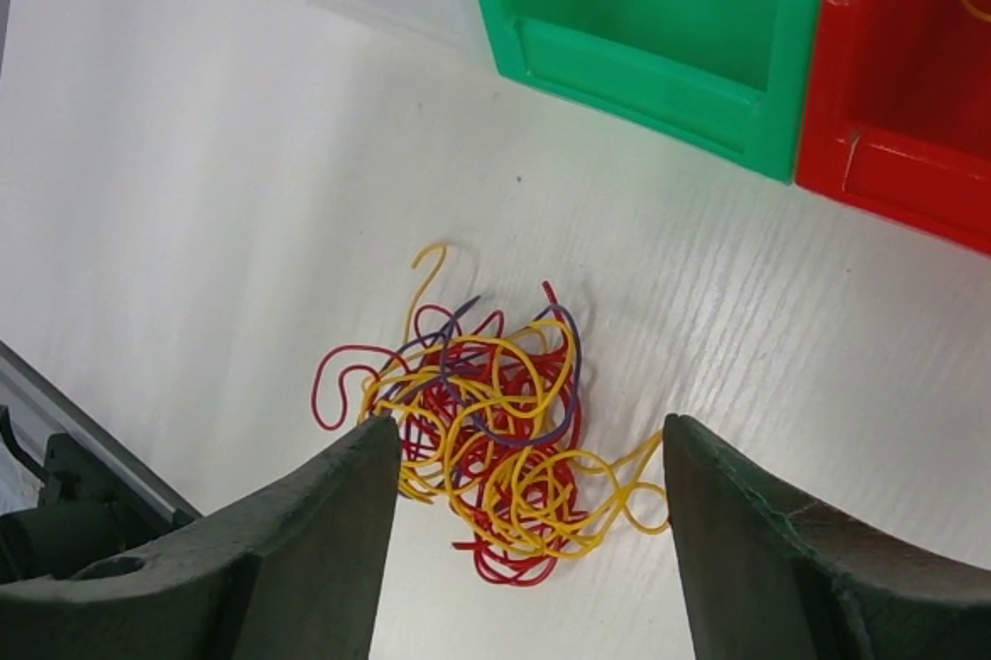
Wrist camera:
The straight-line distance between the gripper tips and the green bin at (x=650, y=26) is 19.0 centimetres.
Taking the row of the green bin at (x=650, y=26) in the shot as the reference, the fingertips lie below it.
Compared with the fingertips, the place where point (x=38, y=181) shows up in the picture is higher.
